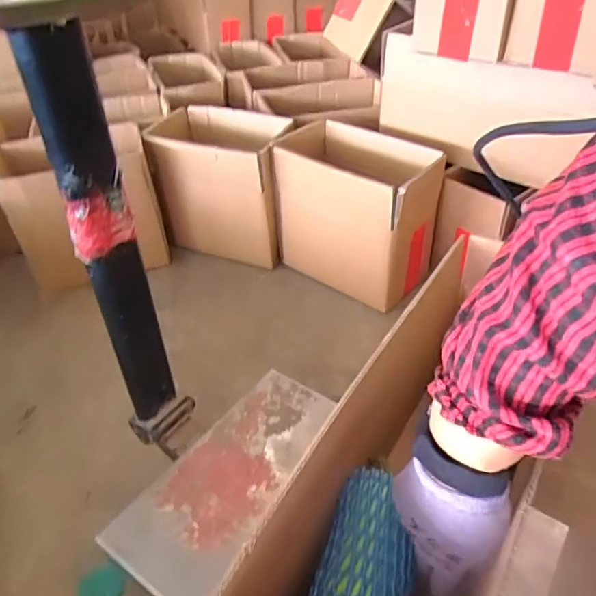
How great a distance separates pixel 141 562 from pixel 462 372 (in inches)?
15.39

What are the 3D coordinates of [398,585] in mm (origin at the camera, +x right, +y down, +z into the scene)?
(80, 227, 410)

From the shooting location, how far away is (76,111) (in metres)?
0.420

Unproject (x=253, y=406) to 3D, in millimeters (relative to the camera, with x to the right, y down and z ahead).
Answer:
(-57, 140, 670)

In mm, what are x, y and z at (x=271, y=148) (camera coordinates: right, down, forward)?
(-46, -256, 890)

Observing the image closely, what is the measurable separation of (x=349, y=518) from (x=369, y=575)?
1.89 inches

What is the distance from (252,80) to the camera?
1228mm

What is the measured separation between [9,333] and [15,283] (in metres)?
0.094

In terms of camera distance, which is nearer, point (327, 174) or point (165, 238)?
point (327, 174)

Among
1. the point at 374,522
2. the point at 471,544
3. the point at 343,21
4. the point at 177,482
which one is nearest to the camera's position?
the point at 471,544

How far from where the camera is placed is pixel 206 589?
0.495 metres

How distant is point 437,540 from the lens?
1.306ft

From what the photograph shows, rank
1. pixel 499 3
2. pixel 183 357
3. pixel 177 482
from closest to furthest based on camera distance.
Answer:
pixel 177 482, pixel 499 3, pixel 183 357

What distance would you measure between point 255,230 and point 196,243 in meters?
0.163

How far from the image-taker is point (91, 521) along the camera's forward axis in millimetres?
651

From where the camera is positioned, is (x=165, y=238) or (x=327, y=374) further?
(x=165, y=238)

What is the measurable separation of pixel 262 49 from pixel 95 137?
109.6 centimetres

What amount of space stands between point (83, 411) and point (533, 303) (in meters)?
0.667

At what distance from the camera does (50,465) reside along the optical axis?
2.319 feet

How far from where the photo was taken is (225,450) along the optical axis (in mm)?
614

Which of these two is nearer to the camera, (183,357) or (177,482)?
(177,482)

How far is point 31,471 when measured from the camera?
0.702m

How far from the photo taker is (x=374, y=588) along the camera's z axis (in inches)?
15.88
